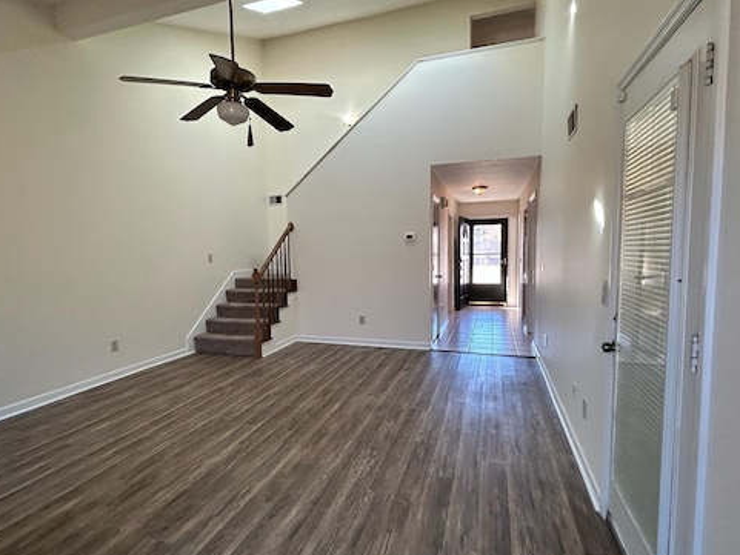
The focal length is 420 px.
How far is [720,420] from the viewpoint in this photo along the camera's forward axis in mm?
1212

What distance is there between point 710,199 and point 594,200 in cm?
148

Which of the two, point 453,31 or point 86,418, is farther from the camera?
point 453,31

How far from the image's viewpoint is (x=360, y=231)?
6.32 meters

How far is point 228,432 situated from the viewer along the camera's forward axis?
11.0ft

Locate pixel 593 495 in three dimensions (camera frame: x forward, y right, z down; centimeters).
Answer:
(246, 126, 124)

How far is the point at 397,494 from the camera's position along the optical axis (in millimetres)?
2521

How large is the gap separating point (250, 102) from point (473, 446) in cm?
308

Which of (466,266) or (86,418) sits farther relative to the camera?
(466,266)

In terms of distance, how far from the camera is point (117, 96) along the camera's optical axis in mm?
4767

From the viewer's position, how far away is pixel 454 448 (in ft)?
10.2

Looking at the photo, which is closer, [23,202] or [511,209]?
[23,202]

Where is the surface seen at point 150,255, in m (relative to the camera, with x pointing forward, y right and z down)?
(5.20, -2.78, -0.27)

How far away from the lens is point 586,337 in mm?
2827

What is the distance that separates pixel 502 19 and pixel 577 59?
19.4 feet

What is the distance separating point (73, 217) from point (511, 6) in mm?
6980

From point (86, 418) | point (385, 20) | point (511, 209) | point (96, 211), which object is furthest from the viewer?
point (511, 209)

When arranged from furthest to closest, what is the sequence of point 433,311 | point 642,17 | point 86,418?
point 433,311 → point 86,418 → point 642,17

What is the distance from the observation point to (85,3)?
12.7 feet

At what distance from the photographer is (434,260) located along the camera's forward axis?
21.4 ft

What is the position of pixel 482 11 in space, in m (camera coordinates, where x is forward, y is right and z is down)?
(7.09, 1.80, -4.33)

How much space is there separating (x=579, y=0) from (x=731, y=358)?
3.32 meters

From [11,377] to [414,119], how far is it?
547 centimetres
